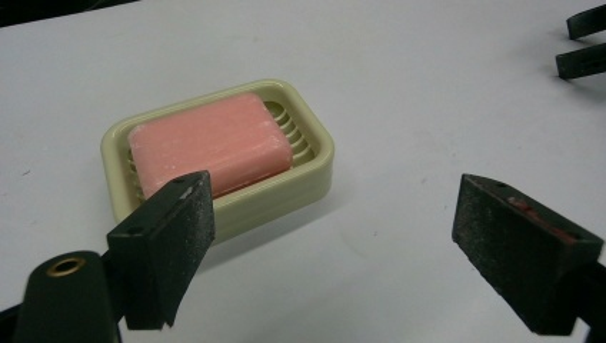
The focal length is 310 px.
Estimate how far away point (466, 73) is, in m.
0.281
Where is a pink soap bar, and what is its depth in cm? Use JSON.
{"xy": [222, 137], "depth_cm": 16.2}
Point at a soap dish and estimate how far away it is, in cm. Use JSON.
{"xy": [259, 203], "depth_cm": 16.6}
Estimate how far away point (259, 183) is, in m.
0.162
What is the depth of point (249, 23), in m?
0.310
